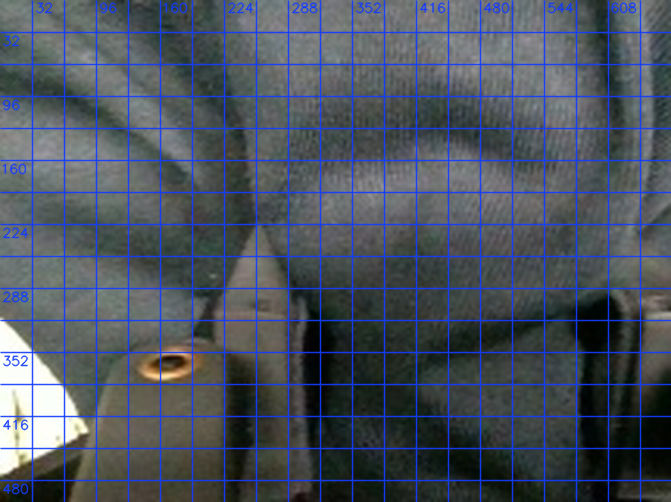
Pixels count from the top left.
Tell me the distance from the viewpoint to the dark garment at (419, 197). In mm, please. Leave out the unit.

79

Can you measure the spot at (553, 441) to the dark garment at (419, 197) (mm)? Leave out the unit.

36

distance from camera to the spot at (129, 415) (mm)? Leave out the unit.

66

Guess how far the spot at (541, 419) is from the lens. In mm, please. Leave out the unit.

84

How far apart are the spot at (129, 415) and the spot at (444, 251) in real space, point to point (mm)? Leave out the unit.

38

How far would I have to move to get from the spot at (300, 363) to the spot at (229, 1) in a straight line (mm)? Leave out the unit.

46

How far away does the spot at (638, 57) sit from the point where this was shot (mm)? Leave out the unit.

77

